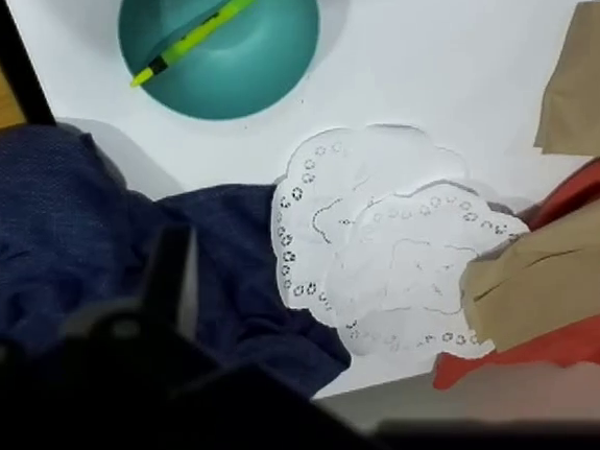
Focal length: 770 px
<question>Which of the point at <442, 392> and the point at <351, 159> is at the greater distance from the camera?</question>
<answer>the point at <442, 392></answer>
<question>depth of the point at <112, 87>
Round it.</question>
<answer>70cm</answer>
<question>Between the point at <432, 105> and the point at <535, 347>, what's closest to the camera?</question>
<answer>the point at <432, 105></answer>
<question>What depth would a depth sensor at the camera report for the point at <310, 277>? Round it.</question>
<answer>85cm</answer>
